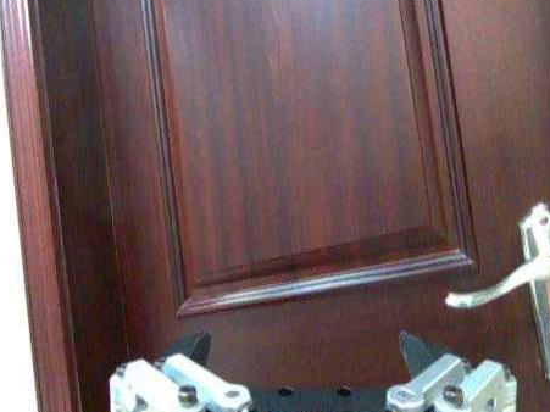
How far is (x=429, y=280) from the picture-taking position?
45.8 centimetres

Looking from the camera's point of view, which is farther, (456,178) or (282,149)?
(282,149)

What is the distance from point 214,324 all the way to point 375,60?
1.179 ft

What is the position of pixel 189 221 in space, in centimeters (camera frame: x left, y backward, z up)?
(13.2, -62.0, -1.7)

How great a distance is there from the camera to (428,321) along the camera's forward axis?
1.507 ft

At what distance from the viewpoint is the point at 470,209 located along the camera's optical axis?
44.0 cm

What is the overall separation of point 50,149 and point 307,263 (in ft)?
1.36

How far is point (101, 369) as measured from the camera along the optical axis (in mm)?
637

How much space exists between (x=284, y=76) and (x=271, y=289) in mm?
221

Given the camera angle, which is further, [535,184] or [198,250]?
[198,250]

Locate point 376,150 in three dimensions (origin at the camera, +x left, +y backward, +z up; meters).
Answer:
(-0.125, -0.487, 0.052)

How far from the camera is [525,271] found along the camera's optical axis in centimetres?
37.2

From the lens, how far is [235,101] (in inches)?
22.72

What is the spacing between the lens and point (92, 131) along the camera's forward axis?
67.7 cm

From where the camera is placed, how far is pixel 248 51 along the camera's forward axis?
0.57 m

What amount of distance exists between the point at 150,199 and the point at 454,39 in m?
0.48

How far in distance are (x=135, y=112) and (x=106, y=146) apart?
7.7 cm

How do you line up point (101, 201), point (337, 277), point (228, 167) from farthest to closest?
point (101, 201)
point (228, 167)
point (337, 277)

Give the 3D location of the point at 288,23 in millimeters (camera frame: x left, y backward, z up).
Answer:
(-19, -537, 185)

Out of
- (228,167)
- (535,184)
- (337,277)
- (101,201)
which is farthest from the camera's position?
(101,201)

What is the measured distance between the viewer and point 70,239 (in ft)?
2.03

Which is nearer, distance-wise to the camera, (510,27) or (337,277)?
(510,27)

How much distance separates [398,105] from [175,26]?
36.2cm
